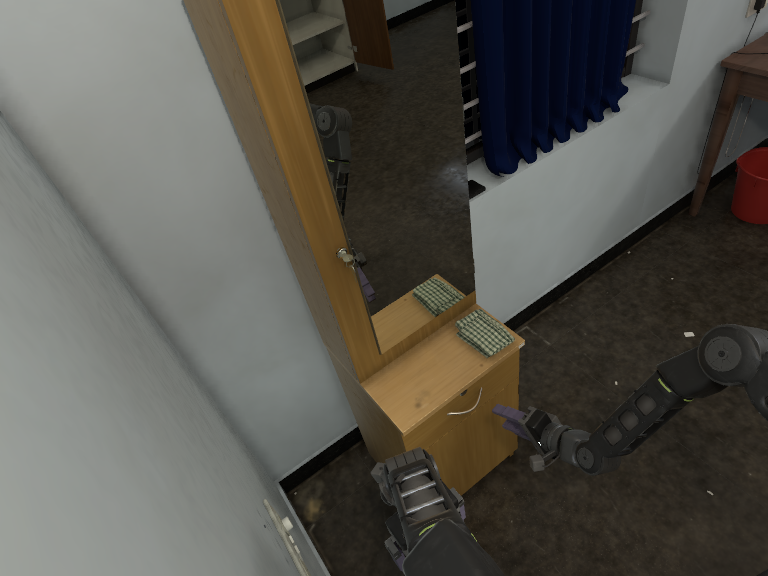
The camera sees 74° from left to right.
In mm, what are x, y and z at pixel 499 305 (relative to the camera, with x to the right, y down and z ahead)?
(465, 70, 2060)

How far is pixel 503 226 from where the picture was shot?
5.897 feet

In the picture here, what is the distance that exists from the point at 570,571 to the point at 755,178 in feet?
6.09

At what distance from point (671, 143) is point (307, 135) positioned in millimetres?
1907

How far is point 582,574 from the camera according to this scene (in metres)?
1.53

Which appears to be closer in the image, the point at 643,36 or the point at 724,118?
the point at 643,36

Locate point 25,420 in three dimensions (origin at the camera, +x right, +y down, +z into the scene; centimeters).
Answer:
(-19.6, 7.2, 28.0)

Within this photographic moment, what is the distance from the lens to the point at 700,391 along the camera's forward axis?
0.82 metres

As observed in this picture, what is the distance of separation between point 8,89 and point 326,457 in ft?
4.87

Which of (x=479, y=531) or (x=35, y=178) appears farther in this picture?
(x=479, y=531)

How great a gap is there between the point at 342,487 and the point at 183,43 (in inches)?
59.07

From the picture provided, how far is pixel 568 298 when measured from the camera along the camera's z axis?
90.14 inches

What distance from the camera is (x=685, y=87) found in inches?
78.88

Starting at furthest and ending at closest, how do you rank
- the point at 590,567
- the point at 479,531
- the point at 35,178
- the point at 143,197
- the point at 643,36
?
the point at 643,36 → the point at 479,531 → the point at 590,567 → the point at 143,197 → the point at 35,178

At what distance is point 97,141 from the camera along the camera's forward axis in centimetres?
94.4

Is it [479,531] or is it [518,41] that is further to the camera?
[479,531]

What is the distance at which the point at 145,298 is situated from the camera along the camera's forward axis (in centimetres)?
116.2

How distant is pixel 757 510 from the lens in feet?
5.15

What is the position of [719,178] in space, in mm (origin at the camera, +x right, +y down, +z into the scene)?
(1719, -561, 2623)

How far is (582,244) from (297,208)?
1.61 metres

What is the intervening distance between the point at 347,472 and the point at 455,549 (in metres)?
1.52

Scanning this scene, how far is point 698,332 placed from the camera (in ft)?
6.72

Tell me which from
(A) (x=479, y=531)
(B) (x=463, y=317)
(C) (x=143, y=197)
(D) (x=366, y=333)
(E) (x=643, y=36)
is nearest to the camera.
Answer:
(C) (x=143, y=197)
